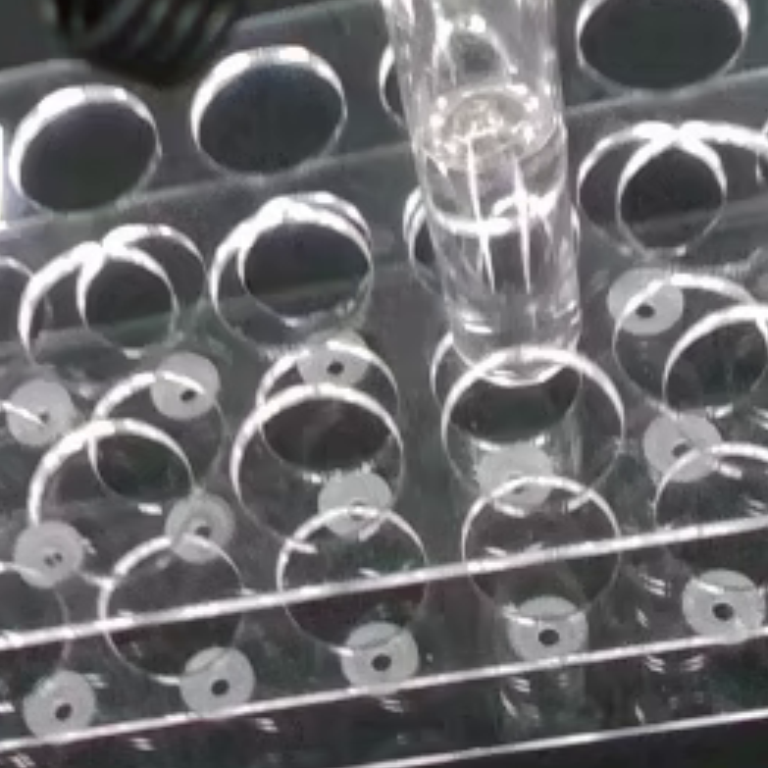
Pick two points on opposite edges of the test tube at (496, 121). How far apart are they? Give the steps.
Physical size: about 1.6 cm
Endpoints: (412, 136), (561, 111)
Size in the image = sqrt((561 - 412)^2 + (136 - 111)^2) = 151 px
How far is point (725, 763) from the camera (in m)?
0.25
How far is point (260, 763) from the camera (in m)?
0.26
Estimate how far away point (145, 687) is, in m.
0.27
